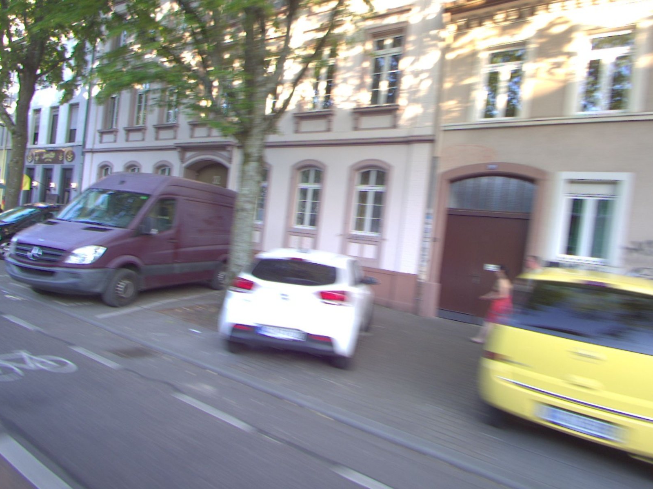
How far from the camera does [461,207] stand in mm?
10068

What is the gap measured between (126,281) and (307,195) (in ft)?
23.1

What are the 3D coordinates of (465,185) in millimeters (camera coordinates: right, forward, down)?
(3624, 10338, -1483)

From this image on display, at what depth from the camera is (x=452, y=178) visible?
10.1 meters

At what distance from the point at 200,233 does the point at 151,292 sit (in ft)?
5.53

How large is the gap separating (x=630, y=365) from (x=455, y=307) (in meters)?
7.17

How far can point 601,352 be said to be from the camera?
309cm

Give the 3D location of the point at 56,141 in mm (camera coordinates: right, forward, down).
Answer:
(-14206, 22359, -5261)

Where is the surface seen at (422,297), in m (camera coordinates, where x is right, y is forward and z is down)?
(2.49, 10.28, 1.32)

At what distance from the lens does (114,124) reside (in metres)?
19.7

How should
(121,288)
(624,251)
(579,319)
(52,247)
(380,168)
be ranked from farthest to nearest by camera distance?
(380,168) → (624,251) → (121,288) → (52,247) → (579,319)

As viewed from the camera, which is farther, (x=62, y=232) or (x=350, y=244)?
(x=350, y=244)

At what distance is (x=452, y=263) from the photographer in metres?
10.2

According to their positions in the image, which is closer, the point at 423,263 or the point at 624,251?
the point at 624,251

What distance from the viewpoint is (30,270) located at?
283 inches

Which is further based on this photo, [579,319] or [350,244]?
[350,244]

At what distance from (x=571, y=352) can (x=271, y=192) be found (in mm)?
11273

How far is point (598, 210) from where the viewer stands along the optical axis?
878 cm

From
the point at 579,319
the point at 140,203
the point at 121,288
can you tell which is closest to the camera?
the point at 579,319

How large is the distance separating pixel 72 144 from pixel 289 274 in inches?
827

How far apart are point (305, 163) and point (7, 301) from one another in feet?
26.6

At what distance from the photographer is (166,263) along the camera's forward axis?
850cm

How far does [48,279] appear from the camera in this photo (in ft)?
22.6
